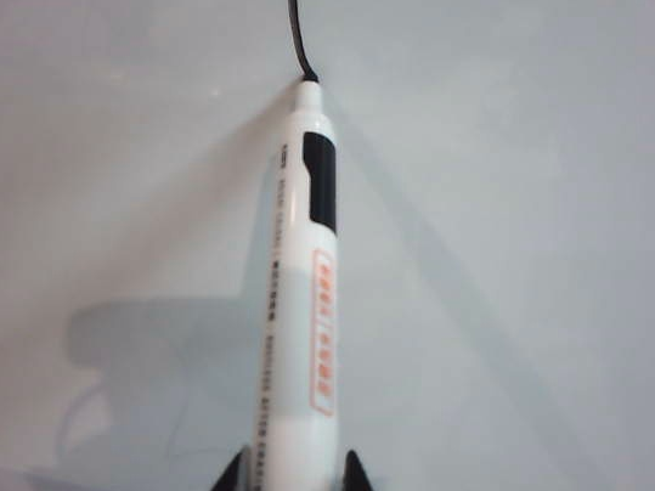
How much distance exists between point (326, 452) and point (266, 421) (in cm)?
1.1

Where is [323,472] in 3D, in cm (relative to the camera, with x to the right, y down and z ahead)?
(-0.1, 3.7, 9.0)

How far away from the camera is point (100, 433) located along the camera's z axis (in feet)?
0.987

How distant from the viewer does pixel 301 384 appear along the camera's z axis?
0.329ft

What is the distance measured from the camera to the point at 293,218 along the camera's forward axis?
0.127 meters

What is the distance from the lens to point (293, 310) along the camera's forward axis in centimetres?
11.1

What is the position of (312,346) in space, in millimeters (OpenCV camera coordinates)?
(-3, 20, 107)

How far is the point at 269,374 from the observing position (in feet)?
0.337

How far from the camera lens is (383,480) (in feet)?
0.964

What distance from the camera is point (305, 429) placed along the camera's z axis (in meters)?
0.094

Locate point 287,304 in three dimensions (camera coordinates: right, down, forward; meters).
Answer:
(-0.008, 0.012, 0.112)

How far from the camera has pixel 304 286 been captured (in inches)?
4.54

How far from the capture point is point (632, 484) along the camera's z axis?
0.272 m
